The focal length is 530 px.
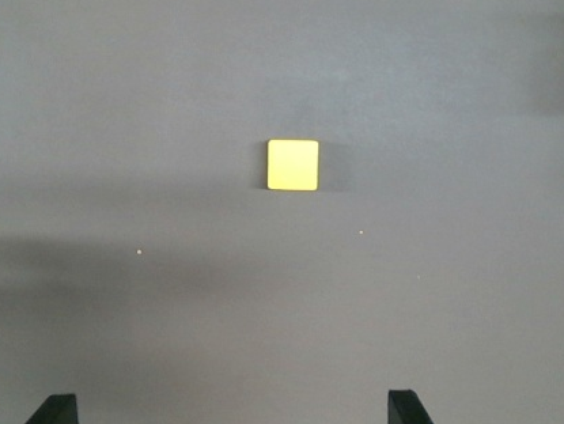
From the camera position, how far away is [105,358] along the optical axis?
0.597 meters

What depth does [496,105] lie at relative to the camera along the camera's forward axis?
55.6 cm

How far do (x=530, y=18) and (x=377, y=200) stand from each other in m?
0.244

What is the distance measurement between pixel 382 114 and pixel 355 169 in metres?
0.064

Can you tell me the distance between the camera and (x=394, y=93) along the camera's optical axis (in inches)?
21.82

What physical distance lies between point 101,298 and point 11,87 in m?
0.249

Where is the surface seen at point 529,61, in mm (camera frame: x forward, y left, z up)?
(549, -257, 156)

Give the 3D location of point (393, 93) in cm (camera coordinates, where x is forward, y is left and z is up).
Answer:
(55.4, -11.7, 12.5)

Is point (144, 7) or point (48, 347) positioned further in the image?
point (48, 347)

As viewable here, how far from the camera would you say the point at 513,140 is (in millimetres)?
561

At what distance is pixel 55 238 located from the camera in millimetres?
577

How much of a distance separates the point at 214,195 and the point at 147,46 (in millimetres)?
171

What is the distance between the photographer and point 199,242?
57.7 centimetres

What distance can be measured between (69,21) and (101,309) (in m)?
0.315

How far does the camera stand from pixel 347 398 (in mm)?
602

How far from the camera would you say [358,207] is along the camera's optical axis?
22.50 inches

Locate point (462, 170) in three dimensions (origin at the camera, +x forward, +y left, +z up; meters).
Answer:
(0.566, -0.193, 0.044)

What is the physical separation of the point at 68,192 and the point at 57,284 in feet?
0.349

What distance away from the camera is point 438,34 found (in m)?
0.546

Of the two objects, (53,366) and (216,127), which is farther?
(53,366)

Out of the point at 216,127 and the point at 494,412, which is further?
the point at 494,412
